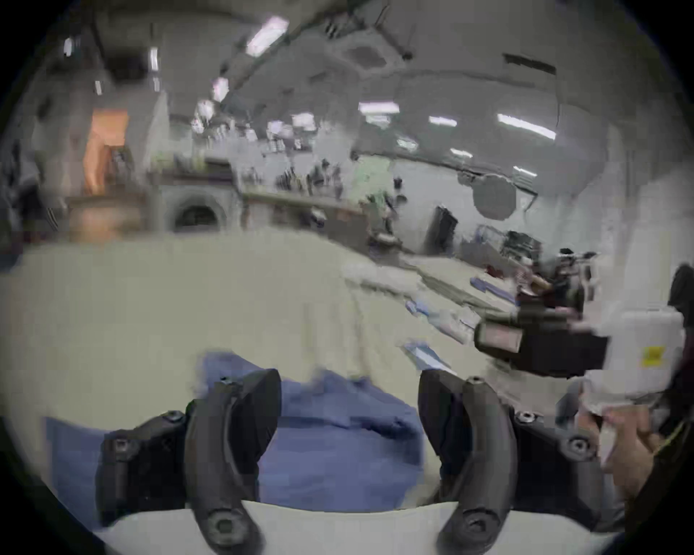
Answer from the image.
(1) Compare the depth of pixel [349, 389] and pixel [397, 243]; which is closer to the camera?
A) pixel [349, 389] B) pixel [397, 243]
Solution: A
(2) What's the camera depth reading for pixel [432, 352]?
A) 773 mm B) 1300 mm C) 459 mm D) 273 mm
Solution: C
(3) In terms of distance to the camera, which is greater: pixel [198, 235] or pixel [330, 105]?
A) pixel [198, 235] B) pixel [330, 105]
Solution: B
(4) I'm trying to tell which is farther from the camera, pixel [372, 240] or pixel [307, 420].
A) pixel [372, 240] B) pixel [307, 420]
Solution: A
